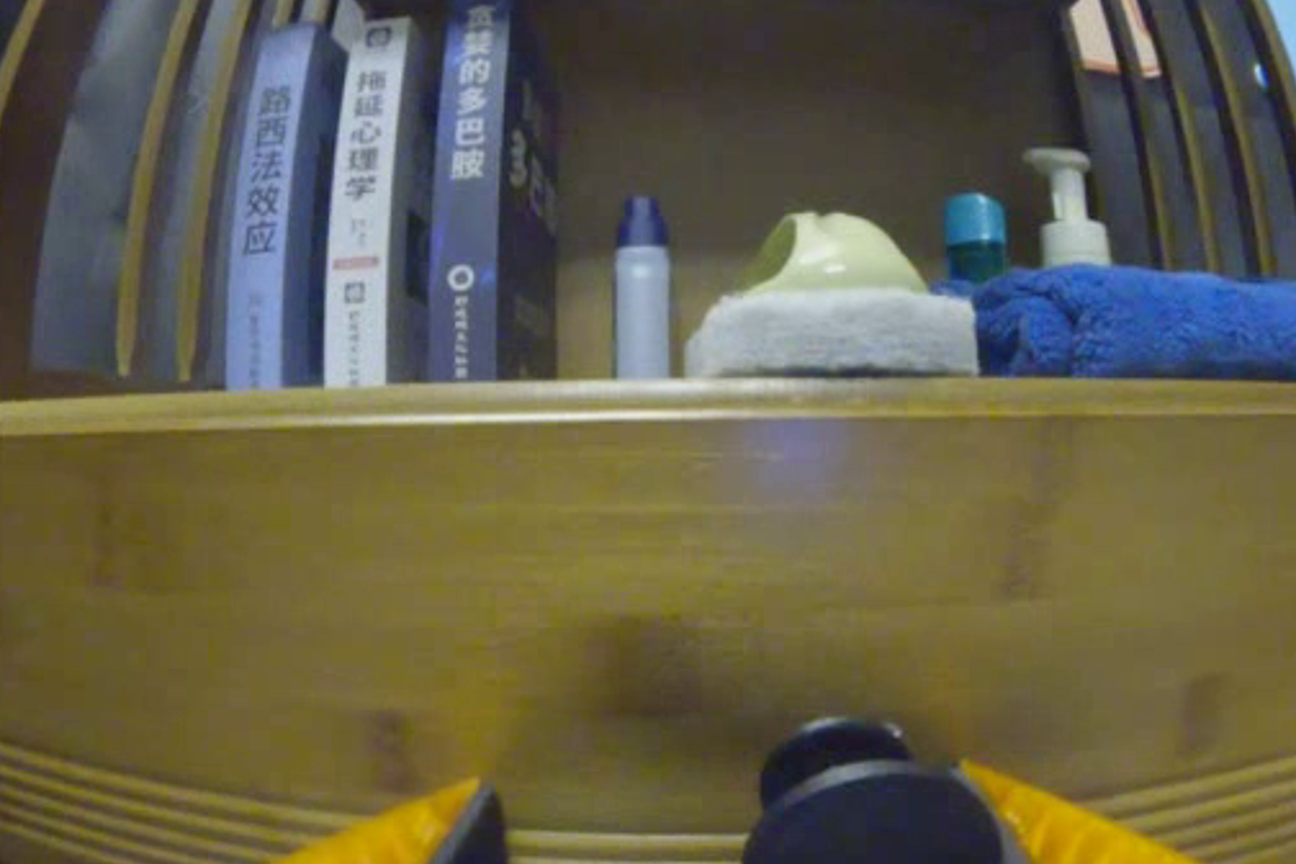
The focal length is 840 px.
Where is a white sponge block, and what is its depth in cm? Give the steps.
Pixel: (798, 330)
Edge pixels: (695, 333), (972, 330)
Size in the image = √((972 − 695)² + (333 − 330)²) = 277 px
True size ≈ 7.3 cm
Distance = focal length × true size ÷ size in the image = 840 × 7.3 ÷ 277 = 22.1 cm
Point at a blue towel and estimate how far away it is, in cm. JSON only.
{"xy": [1073, 322], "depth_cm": 25.4}
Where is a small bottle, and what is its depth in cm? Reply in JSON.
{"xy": [639, 258], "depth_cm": 44.6}
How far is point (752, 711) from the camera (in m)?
0.158
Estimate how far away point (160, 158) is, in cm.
28.7
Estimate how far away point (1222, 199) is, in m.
0.392
